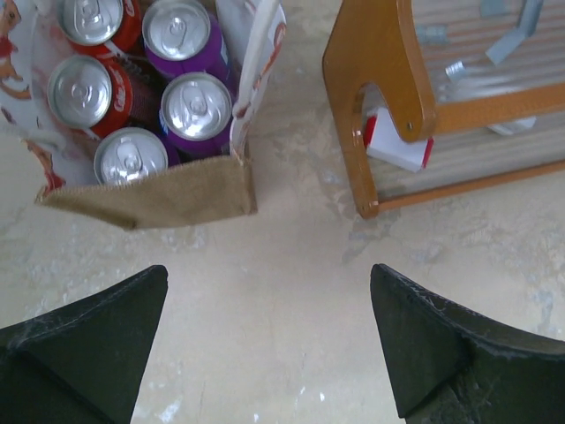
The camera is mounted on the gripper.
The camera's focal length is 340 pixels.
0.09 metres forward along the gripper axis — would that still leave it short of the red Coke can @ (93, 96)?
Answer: Yes.
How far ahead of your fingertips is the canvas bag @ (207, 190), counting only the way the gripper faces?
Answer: 0.11 metres.
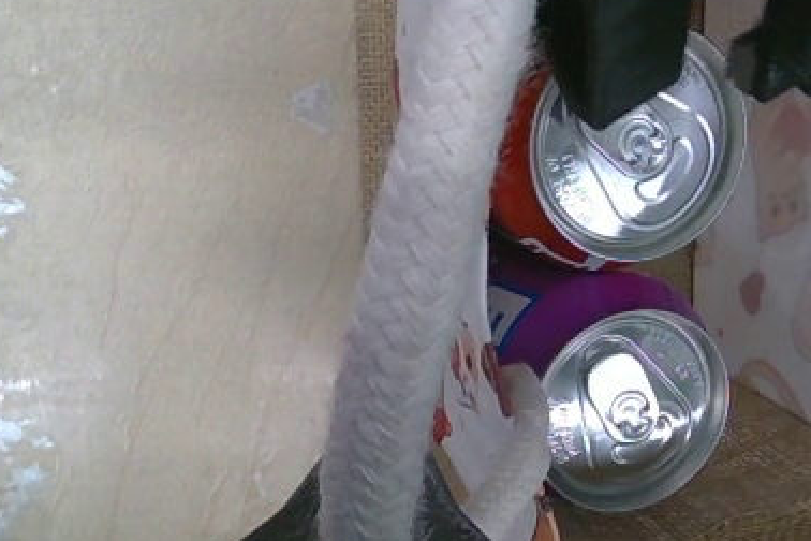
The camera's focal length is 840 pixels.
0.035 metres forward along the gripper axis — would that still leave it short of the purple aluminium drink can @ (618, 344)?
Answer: Yes.
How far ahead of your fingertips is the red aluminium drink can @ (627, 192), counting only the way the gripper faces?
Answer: 0.07 metres.
